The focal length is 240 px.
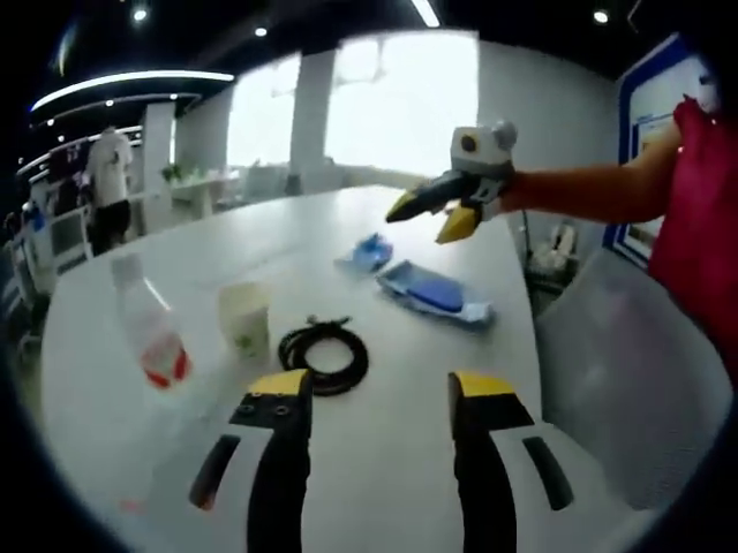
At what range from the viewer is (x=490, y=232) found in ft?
3.271

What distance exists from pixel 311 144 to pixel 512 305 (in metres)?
3.122

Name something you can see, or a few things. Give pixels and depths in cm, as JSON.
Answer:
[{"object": "white paper cup", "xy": [245, 317], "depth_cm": 21.7}, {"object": "white round table", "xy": [404, 380], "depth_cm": 26.1}]

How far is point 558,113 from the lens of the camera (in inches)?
58.14

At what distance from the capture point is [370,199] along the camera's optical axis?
4.576 feet

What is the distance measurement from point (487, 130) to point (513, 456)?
12.08 inches

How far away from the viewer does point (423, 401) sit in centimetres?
23.5

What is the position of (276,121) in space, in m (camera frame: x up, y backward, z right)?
(2.208, -2.897, -1.513)

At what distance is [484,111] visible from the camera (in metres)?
1.821

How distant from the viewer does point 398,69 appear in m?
2.006

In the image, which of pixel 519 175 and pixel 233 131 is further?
pixel 233 131

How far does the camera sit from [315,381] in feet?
0.772

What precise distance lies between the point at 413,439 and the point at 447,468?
4.6 cm

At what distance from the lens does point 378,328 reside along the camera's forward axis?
13.63 inches

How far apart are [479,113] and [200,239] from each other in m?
2.420

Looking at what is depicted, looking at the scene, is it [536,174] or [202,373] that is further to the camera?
[536,174]

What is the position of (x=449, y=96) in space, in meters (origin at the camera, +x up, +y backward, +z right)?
(1.757, -1.929, 0.707)

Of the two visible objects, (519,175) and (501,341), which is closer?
(519,175)
